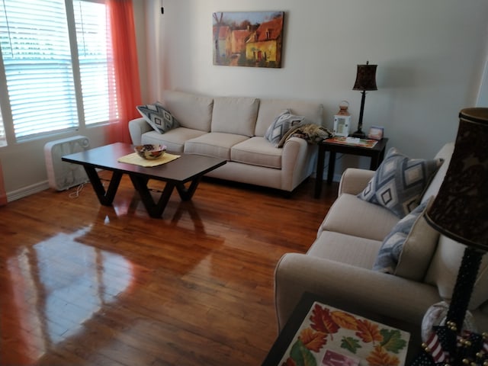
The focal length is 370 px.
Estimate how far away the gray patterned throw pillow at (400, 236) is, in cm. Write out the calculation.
Edge pixels: (425, 201), (389, 274)
True size ≈ 34.9 cm
Size in pixels = √((425 − 389)² + (274 − 201)²) = 81 px
Distance = focal length × true size ÷ size in pixels = 370 × 34.9 ÷ 81 = 159.4 cm
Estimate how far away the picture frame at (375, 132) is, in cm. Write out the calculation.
Edge pixels: (367, 134), (383, 134)
True size ≈ 16.5 cm
Size in pixels = 383 − 367 = 16 px
Distance = focal length × true size ÷ size in pixels = 370 × 16.5 ÷ 16 = 381.6 cm
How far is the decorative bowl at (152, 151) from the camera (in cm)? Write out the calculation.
Edge pixels: (135, 150), (165, 150)
True size ≈ 27.5 cm
Size in pixels = 165 − 135 = 30 px
Distance = focal length × true size ÷ size in pixels = 370 × 27.5 ÷ 30 = 339.2 cm
